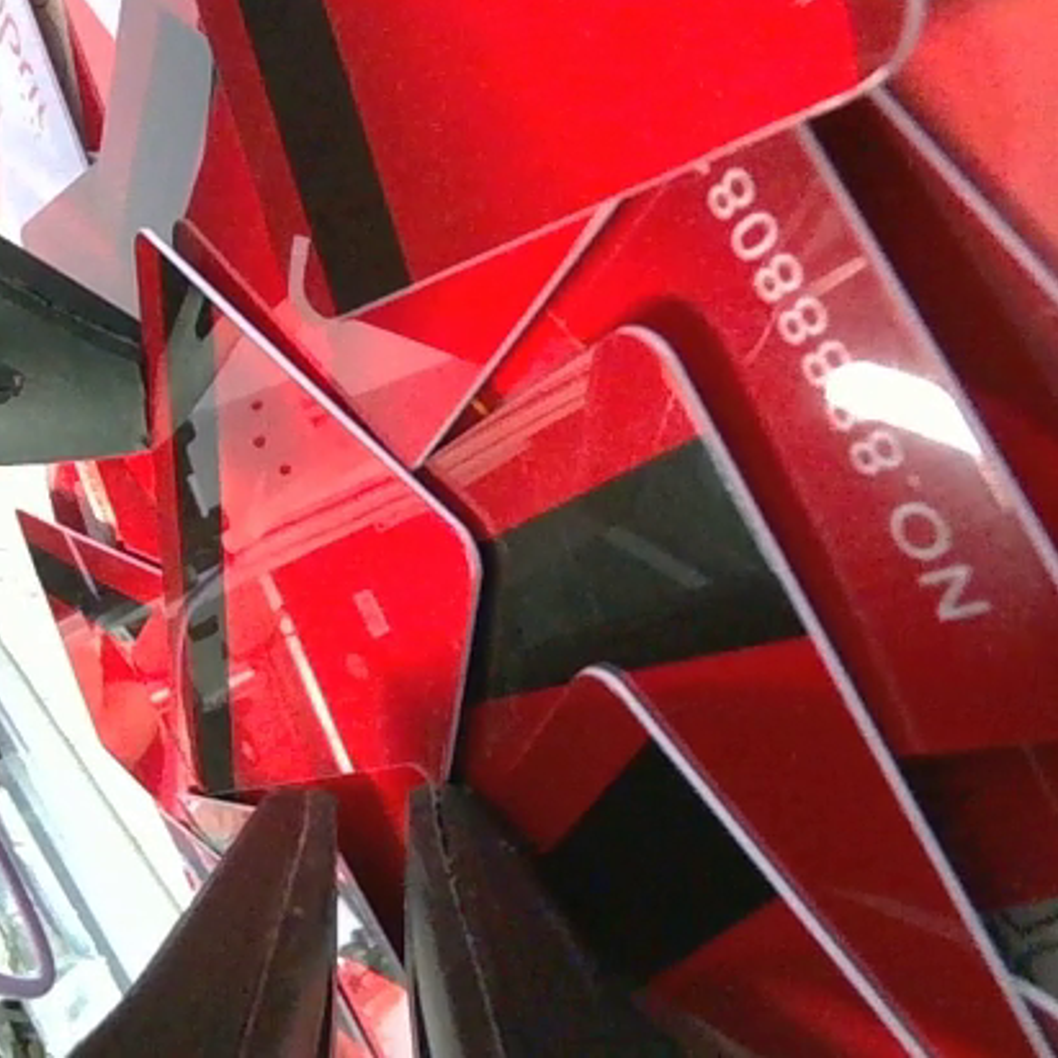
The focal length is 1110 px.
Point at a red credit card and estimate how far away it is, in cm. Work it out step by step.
Position in the image: (729, 261)
Opposite edges: (618, 213), (934, 752)
Span in pixels = sqrt((934 - 618)**2 + (752 - 213)**2) = 625 px
True span ~ 3.0 cm
Depth = focal length * true span / span in pixels = 1110 * 3.0 / 625 = 5.3 cm
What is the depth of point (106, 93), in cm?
11.5
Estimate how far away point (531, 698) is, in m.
0.075
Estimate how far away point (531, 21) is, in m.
0.056
